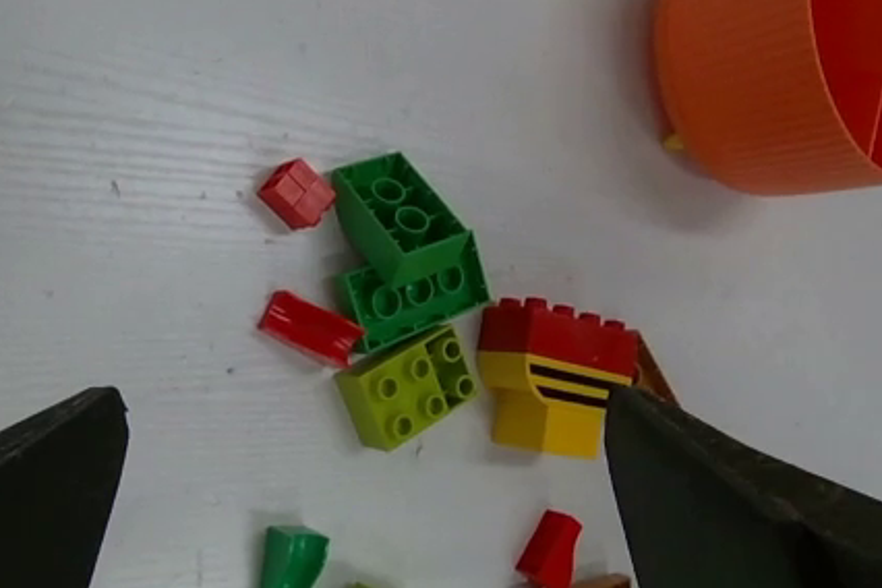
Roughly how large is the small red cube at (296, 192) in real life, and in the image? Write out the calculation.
True span ≈ 2.3 cm
Edge pixels: (275, 171), (320, 217)
Span in pixels = √((320 - 275)² + (217 - 171)²) = 64 px
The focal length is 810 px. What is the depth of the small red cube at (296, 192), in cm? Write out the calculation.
Depth = focal length × true span / span in pixels = 810 × 2.3 / 64 = 29.1 cm
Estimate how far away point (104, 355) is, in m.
0.265
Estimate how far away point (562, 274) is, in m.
0.376
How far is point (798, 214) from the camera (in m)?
0.482
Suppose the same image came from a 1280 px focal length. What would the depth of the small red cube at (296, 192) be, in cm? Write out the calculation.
Depth = focal length × true span / span in pixels = 1280 × 2.3 / 64 = 46.0 cm
